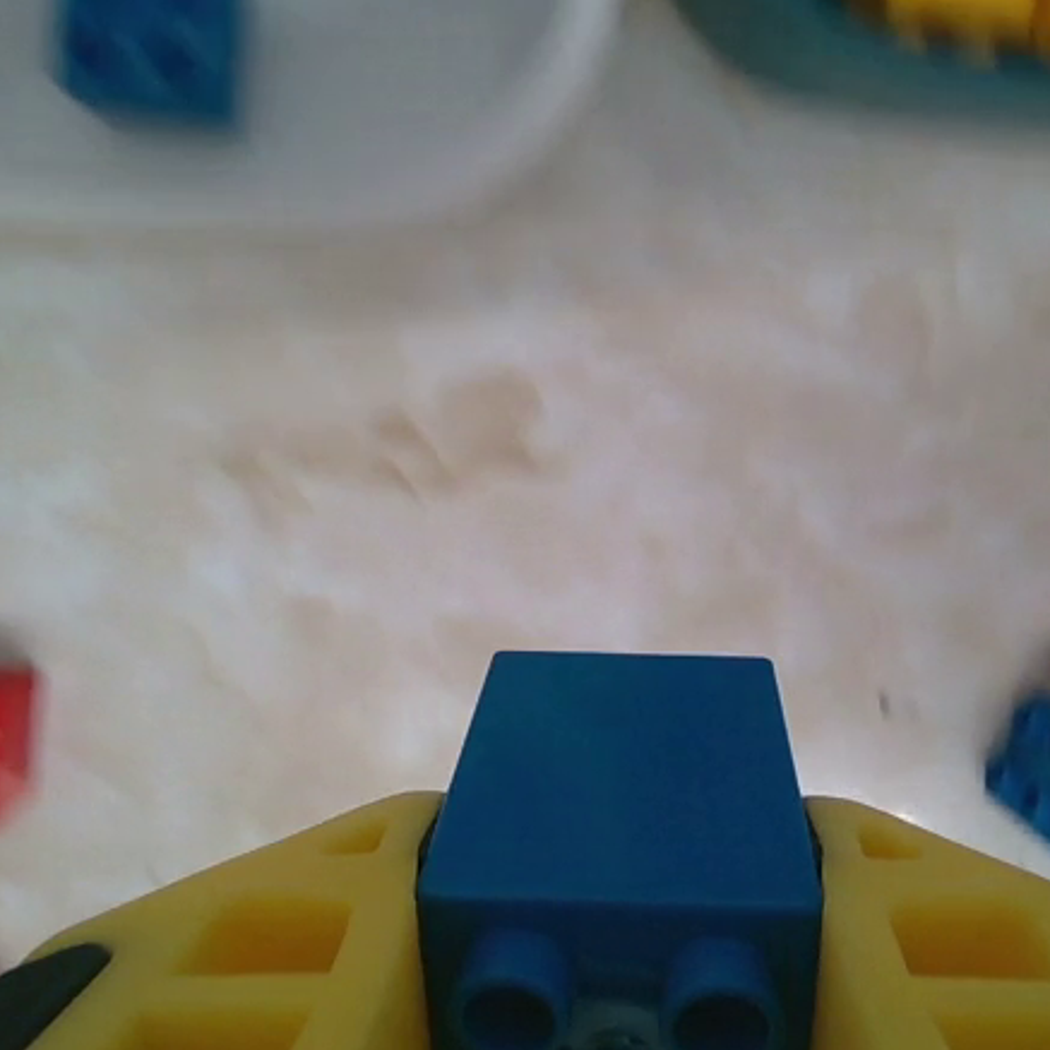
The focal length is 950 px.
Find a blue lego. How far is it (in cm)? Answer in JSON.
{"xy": [621, 883], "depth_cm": 7.3}
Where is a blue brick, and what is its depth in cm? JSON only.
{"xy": [152, 30], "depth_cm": 18.7}
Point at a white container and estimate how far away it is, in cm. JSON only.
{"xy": [424, 54], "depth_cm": 21.2}
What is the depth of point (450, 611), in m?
0.229
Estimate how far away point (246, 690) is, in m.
0.226
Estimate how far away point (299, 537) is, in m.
0.223
